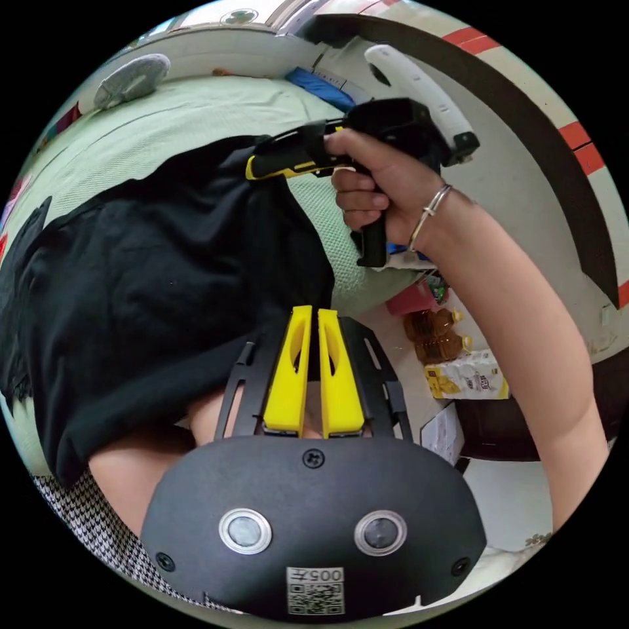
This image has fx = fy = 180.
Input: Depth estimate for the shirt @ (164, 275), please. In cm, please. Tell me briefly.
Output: The shirt @ (164, 275) sits about 18.2cm away.
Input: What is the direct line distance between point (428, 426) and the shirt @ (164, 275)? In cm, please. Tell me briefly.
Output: Just about 171.5cm.
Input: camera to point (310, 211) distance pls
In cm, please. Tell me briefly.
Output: 32.7cm or so.
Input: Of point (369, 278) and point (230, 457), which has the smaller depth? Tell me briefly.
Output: Point (230, 457) is closer to the camera.
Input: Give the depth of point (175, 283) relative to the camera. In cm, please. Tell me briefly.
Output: Estimated at 18.7cm.
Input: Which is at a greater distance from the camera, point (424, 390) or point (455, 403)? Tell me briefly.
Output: Point (455, 403) is farther.
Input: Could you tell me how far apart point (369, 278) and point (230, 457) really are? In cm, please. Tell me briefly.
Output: Looks like 39.2cm.
